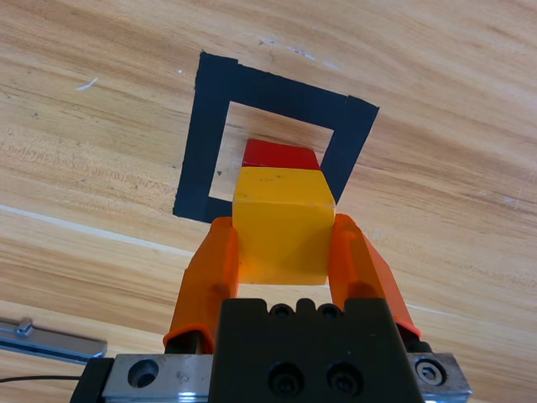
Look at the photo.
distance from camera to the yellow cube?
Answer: 128 mm
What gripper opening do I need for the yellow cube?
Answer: 40 mm
